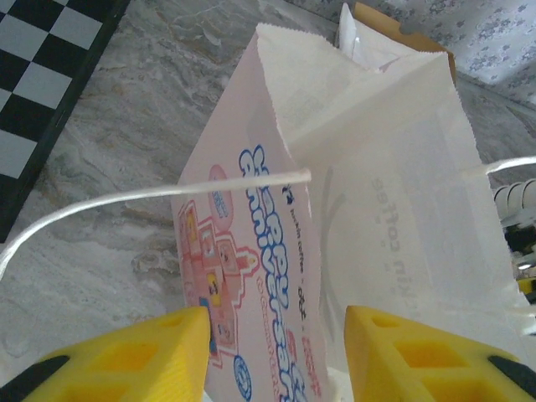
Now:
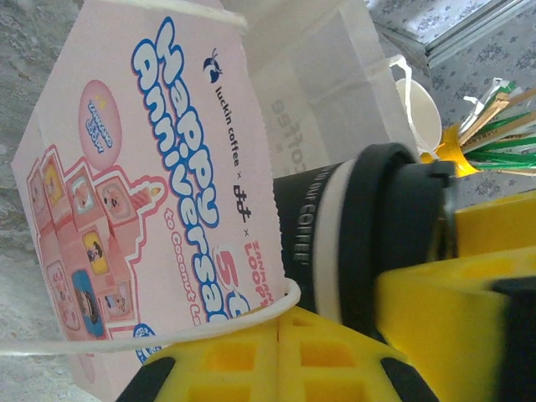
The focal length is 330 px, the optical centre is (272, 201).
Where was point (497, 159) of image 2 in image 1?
out of view
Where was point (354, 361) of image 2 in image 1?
on the gripper
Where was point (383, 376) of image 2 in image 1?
on the gripper
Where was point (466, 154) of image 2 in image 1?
out of view
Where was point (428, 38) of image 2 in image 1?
out of view
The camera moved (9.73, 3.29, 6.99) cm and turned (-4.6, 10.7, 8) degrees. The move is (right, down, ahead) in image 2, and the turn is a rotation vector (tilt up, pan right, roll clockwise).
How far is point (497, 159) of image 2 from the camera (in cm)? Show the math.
Match in image 1: out of view, so can't triangulate
Estimated depth ~ 51.8 cm
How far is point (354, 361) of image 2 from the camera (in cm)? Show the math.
Match in image 1: it moves with the camera, so can't triangulate
Estimated depth ~ 6.3 cm
